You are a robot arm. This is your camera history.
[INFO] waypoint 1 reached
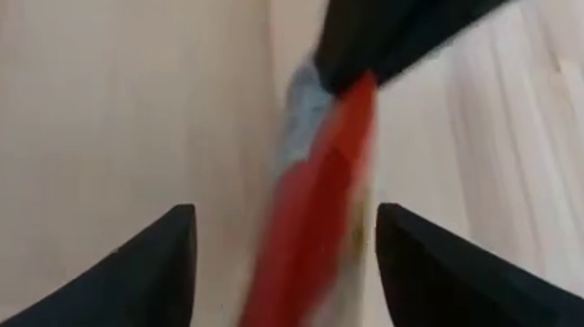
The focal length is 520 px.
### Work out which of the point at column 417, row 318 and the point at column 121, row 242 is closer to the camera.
the point at column 417, row 318

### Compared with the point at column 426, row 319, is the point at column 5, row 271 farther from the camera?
yep

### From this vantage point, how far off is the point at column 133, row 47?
9.0 in

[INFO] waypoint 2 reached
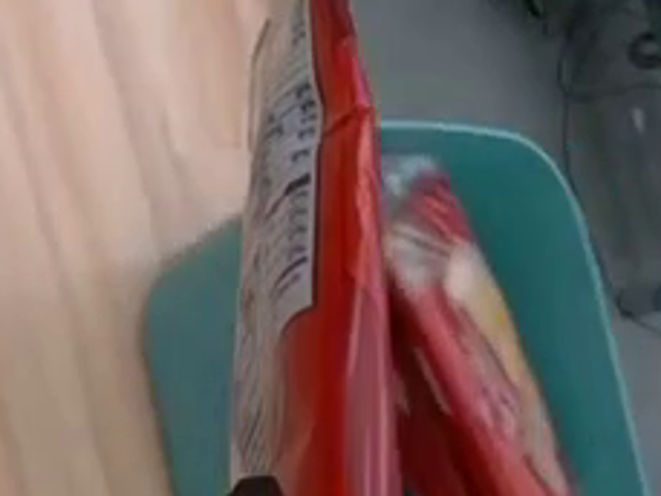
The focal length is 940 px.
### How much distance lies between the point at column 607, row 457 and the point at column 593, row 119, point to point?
106.1 in

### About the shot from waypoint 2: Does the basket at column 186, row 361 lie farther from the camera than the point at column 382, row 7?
nope

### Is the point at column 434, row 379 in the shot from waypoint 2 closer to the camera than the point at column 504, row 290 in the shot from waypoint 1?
nope

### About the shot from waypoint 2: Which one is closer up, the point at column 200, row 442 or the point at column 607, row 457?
the point at column 200, row 442

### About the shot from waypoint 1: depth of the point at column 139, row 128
8.6 in

